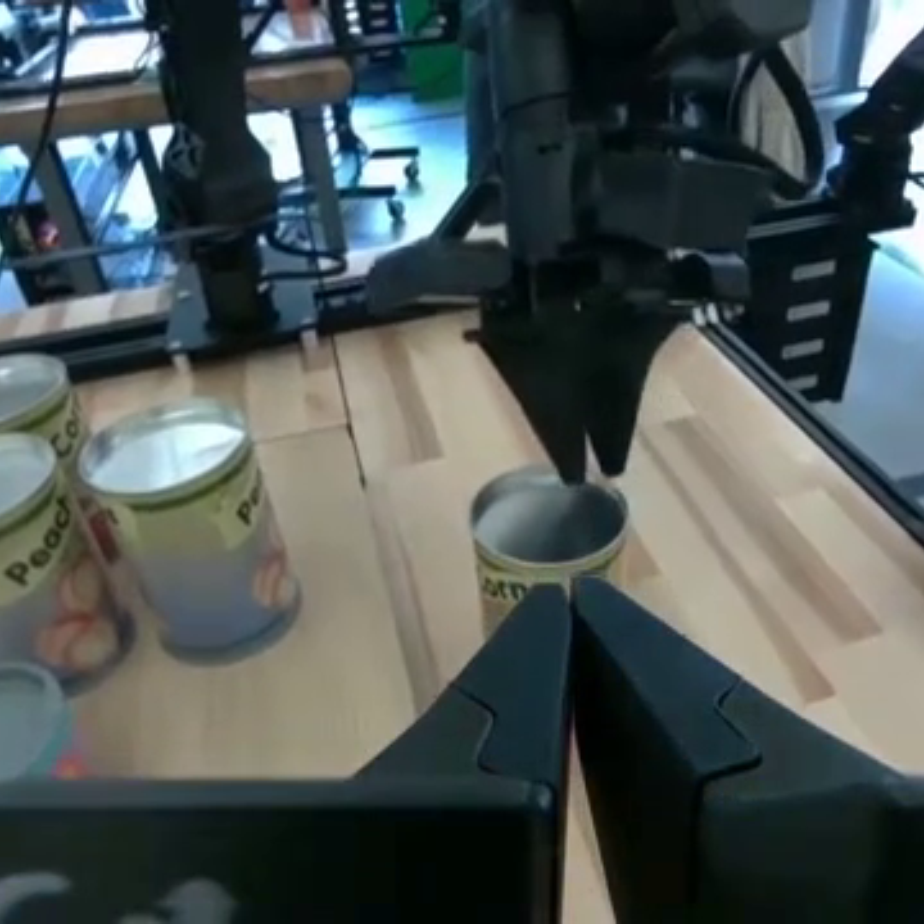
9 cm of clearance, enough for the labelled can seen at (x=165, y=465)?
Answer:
yes
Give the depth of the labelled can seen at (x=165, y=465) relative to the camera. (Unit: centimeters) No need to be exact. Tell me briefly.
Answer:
The labelled can seen at (x=165, y=465) has a depth from the camera of 33 cm.
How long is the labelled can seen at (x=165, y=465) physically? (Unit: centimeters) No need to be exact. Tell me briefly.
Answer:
A ruler laid along the labelled can seen at (x=165, y=465) would read about 11 cm.
